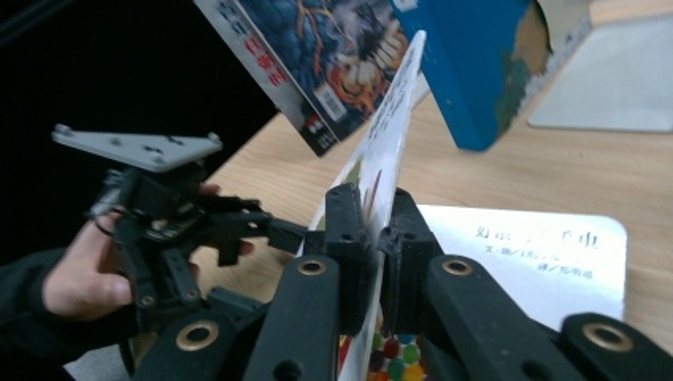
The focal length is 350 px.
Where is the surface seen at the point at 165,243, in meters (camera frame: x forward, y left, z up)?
(0.224, 0.110, -0.034)

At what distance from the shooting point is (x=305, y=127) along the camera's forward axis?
388 mm

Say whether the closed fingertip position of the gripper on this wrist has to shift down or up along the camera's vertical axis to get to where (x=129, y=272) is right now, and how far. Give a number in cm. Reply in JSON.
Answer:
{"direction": "down", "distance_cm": 4.0}

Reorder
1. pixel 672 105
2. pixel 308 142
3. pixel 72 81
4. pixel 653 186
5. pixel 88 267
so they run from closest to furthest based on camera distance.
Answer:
pixel 653 186, pixel 672 105, pixel 88 267, pixel 308 142, pixel 72 81

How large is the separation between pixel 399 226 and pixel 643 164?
18.9cm

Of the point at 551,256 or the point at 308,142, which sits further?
the point at 308,142

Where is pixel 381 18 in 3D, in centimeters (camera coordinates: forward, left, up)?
(38.7, -5.3, 19.6)

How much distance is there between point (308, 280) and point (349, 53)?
1.183 feet

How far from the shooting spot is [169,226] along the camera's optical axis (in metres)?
0.234

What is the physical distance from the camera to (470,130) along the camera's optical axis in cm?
25.7

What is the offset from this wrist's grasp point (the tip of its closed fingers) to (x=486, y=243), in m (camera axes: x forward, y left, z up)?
(0.070, -0.072, -0.020)

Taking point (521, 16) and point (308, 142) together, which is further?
point (308, 142)

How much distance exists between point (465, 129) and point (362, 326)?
214 millimetres

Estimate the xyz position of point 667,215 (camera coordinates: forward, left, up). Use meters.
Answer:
(0.166, -0.161, -0.012)

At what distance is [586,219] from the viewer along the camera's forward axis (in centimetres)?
16.6

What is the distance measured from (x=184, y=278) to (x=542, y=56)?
30.1 cm

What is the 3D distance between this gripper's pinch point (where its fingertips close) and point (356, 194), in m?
0.009

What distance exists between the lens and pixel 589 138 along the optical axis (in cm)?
22.0

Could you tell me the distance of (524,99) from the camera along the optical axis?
269 mm

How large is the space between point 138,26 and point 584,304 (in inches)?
37.27

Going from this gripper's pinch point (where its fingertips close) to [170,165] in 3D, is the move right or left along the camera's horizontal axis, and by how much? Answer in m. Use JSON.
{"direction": "left", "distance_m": 0.115}

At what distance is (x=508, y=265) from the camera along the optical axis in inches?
6.69

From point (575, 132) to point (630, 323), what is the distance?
0.438ft

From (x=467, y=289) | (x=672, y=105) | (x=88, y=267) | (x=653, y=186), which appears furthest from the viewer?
(x=88, y=267)

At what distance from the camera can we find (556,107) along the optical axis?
10.01 inches

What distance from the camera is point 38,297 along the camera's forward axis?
246 millimetres

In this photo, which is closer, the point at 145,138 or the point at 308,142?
the point at 145,138
